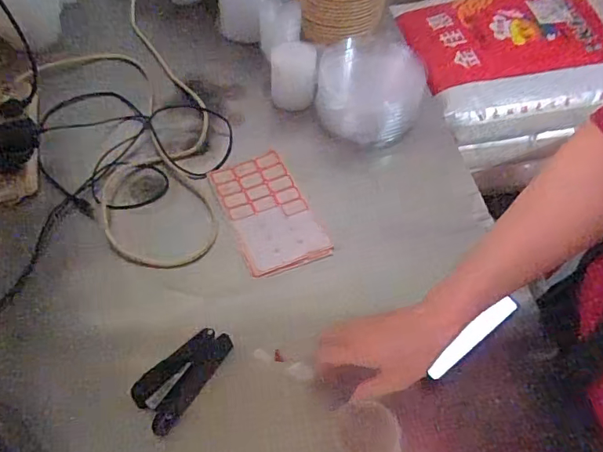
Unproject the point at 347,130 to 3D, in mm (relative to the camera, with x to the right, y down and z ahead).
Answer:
(69, -145, 727)

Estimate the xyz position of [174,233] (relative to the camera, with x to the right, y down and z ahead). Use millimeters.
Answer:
(-181, 11, 667)

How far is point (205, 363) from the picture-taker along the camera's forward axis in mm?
553

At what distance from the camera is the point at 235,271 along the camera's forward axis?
0.647 m

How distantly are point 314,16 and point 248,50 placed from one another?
0.515 ft

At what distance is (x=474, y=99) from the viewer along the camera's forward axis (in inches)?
35.08

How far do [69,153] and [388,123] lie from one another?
0.492m

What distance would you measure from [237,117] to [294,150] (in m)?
0.114

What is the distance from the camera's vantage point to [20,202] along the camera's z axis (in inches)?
27.04

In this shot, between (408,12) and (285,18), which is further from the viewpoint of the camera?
(408,12)

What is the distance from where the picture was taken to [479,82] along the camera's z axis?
2.961 feet

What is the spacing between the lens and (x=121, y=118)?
777 mm

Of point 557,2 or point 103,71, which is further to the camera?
point 557,2

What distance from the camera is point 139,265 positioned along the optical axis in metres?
0.637

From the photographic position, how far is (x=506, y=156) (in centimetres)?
102.0

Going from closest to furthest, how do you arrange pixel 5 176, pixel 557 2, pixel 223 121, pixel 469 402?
pixel 469 402 < pixel 5 176 < pixel 223 121 < pixel 557 2

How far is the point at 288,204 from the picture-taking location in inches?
28.06

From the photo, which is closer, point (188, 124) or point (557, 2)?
point (188, 124)

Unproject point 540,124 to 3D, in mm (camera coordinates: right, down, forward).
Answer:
(456, -194, 950)

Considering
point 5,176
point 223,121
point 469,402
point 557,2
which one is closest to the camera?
point 469,402

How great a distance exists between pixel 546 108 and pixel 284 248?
59.7 cm

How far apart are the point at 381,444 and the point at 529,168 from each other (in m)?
0.857

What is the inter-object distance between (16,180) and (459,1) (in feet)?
3.015
